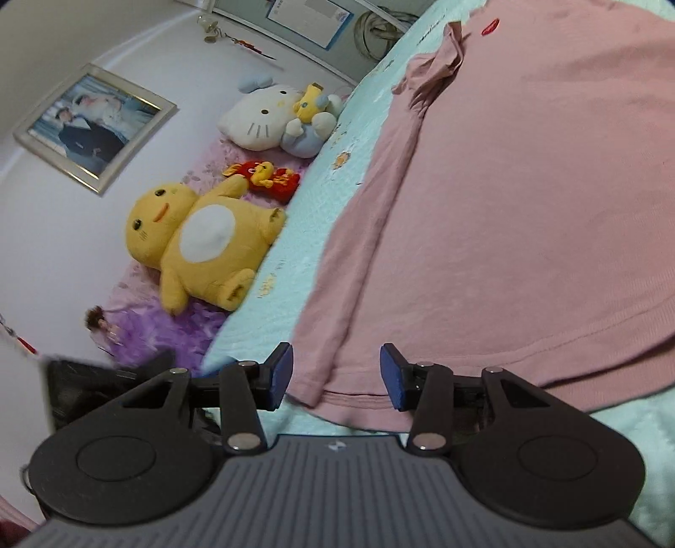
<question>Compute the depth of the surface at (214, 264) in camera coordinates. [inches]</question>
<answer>39.4 inches</answer>
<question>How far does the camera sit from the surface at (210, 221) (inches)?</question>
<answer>40.8 inches</answer>
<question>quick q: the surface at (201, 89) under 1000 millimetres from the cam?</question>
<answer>no</answer>
